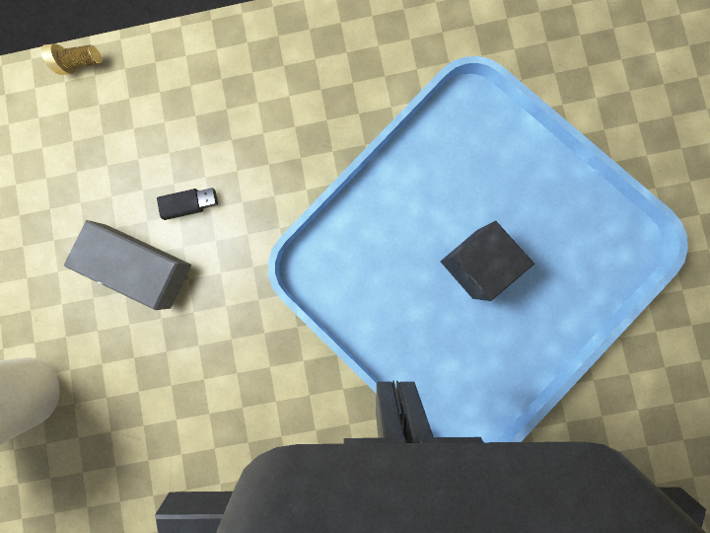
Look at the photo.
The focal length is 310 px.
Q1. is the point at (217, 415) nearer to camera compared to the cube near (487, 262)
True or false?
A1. false

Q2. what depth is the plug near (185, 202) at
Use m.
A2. Somewhere near 0.221 m.

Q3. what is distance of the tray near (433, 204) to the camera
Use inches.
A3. Roughly 8.6 in from the viewpoint.

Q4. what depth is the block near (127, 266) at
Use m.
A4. Roughly 0.208 m from the viewpoint.

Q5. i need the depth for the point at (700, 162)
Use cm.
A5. It's 21.7 cm away.

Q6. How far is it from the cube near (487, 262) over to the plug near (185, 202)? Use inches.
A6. I'd say 8.1 in.

